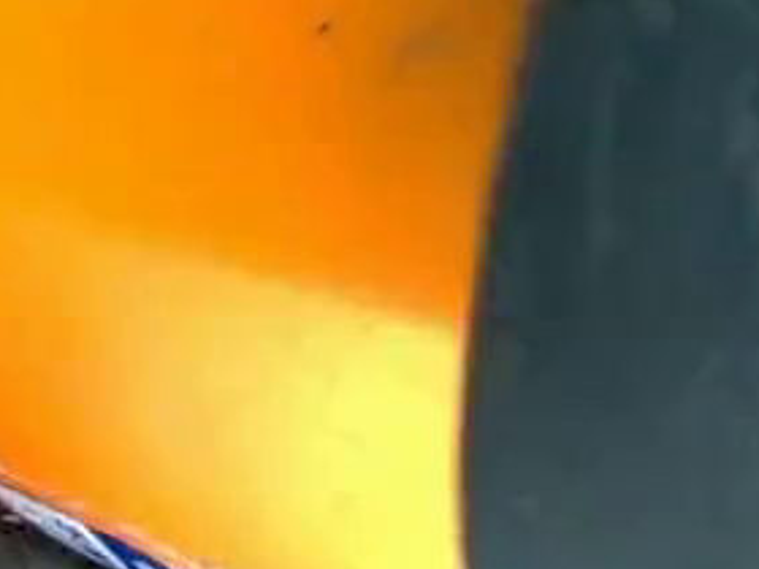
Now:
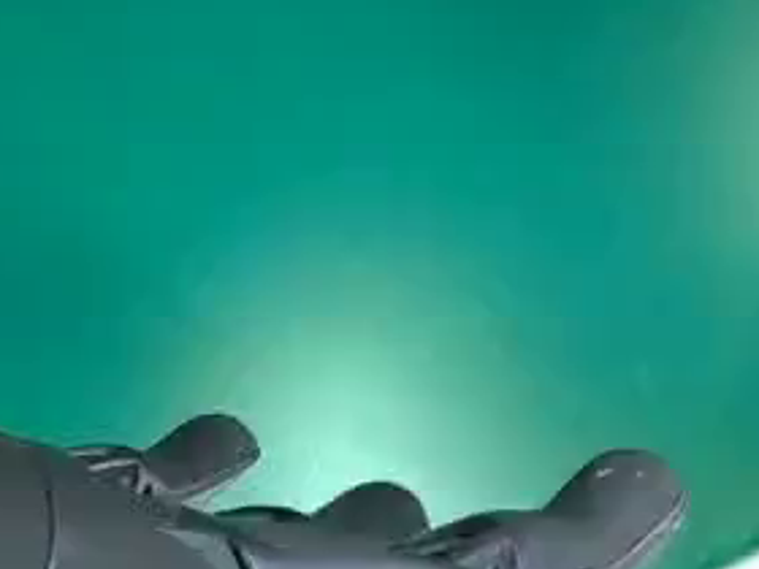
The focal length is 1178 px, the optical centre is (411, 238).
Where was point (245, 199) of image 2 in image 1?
out of view
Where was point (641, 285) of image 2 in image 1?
out of view
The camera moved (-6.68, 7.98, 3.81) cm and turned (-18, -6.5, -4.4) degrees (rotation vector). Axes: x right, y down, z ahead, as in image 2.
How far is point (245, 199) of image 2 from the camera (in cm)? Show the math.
In image 1: out of view, so can't triangulate
Depth by eye ≈ 36.3 cm
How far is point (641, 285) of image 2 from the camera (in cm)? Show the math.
In image 1: out of view, so can't triangulate
Depth by eye ≈ 45.7 cm
